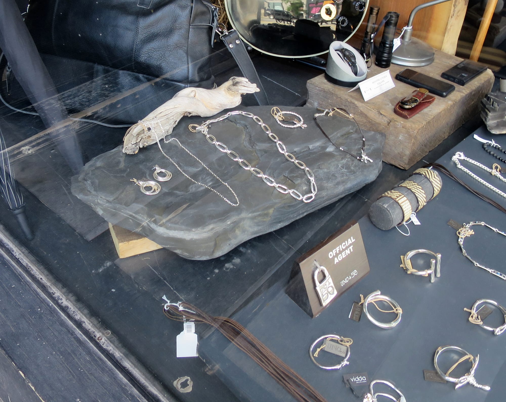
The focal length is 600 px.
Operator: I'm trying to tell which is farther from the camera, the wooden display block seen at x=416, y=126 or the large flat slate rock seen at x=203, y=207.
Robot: the wooden display block
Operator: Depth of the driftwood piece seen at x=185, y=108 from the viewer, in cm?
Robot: about 110.3 cm
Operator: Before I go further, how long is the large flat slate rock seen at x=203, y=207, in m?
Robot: about 0.521 m
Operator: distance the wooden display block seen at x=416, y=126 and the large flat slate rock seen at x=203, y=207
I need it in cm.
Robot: about 45.2 cm
